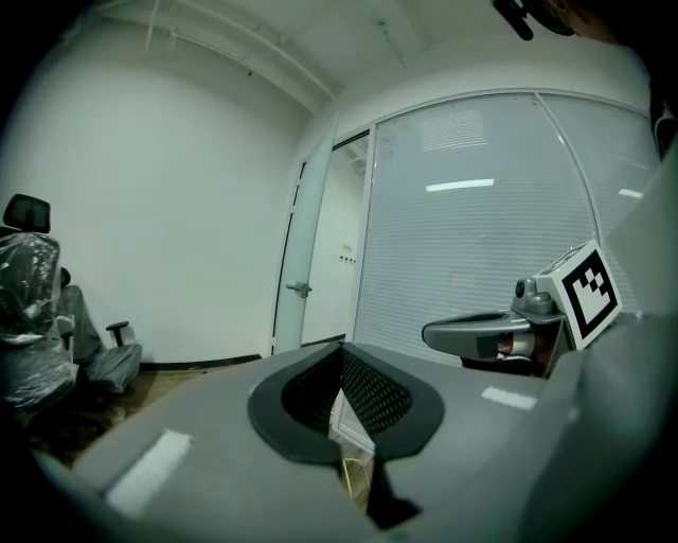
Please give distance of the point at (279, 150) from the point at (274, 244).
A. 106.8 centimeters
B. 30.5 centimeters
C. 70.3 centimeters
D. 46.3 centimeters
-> A.
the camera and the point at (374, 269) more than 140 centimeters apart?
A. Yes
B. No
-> B.
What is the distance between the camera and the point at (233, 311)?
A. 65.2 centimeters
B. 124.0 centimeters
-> B.
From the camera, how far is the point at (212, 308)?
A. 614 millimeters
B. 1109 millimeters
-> B.
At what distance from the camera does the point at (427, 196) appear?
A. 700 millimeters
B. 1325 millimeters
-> A.
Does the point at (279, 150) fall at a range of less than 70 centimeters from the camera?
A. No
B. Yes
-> A.
